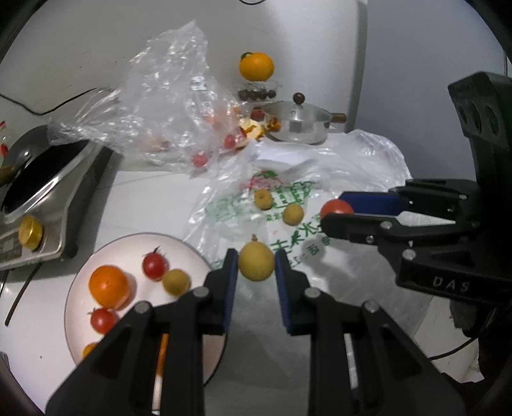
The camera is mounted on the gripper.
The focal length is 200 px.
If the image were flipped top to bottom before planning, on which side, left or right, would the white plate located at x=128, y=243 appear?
left
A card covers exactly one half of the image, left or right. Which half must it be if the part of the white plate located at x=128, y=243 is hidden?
left
